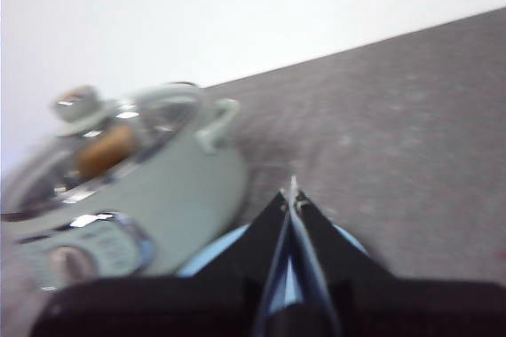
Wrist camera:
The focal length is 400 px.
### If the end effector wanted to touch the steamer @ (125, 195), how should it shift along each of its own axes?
Left by 141 mm / down by 110 mm / forward by 183 mm.

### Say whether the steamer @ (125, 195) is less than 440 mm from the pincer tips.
Yes.

